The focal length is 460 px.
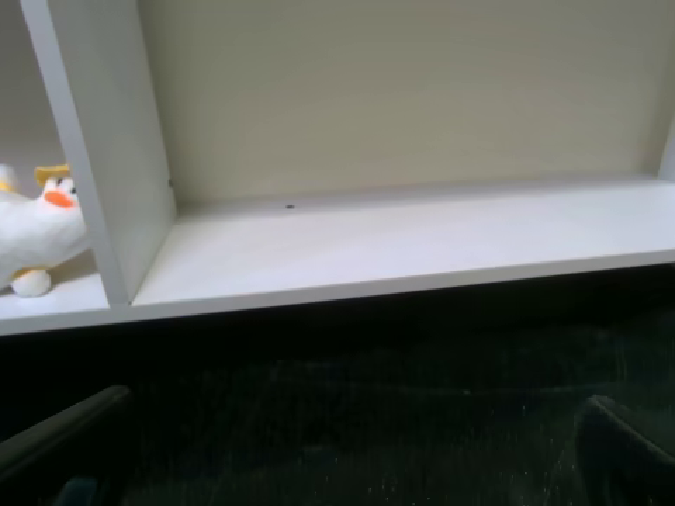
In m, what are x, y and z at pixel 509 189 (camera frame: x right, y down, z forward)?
(0.182, -0.067, 0.478)

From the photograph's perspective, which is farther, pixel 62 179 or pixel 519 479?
pixel 62 179

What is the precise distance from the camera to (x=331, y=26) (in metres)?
0.415

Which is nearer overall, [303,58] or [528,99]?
[303,58]

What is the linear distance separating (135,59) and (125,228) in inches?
5.78

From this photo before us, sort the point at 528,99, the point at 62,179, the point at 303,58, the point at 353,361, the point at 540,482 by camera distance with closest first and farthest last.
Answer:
the point at 540,482, the point at 62,179, the point at 353,361, the point at 303,58, the point at 528,99

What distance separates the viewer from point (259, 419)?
328 millimetres

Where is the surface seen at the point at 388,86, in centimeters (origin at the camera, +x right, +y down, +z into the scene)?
(5.0, -16.1, 44.5)

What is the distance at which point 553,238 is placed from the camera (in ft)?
1.202

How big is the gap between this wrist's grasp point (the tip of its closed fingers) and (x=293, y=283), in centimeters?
22.4

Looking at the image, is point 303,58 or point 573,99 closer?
point 303,58

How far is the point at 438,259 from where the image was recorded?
0.341m

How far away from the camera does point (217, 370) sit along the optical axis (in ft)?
1.248

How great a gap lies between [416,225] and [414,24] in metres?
0.189

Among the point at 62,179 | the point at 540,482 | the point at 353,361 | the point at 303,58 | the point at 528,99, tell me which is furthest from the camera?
the point at 528,99

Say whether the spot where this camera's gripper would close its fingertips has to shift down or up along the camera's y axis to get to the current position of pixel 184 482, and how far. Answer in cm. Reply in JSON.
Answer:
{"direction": "down", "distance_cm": 11.1}

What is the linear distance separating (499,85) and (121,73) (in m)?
0.344

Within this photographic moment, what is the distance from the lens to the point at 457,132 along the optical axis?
475 millimetres

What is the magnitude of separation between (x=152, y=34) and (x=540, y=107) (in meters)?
0.380

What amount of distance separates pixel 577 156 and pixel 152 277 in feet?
1.490

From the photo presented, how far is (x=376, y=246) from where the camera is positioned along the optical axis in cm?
36.6

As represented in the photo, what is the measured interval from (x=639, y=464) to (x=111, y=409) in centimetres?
9.4

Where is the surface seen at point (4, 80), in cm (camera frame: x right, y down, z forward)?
(-27.5, -14.3, 39.3)

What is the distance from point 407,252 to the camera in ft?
1.166

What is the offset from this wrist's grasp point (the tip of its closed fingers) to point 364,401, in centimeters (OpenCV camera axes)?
(1.6, 7.8, 23.9)

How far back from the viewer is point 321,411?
333mm

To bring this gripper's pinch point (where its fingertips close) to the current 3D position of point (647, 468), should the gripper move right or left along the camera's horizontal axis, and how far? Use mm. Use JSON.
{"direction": "right", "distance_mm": 46}
